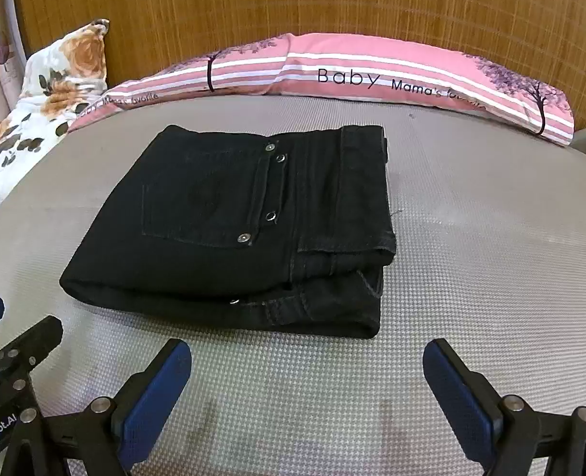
Question: Tell me how far into the scene point 169,146 sits, measured from the camera. [millimeters]
Answer: 294 mm

Question: depth from camera for the long pink striped pillow at 357,75
[millimeters]
Answer: 401 mm

Question: Tell me whether point 107,363 is closer to the camera than point 360,41. Write 1 for yes and 0 for no.
Answer: 1

Question: What's the z-distance of point 408,167 from the camera, in millimeters?
Answer: 307 mm

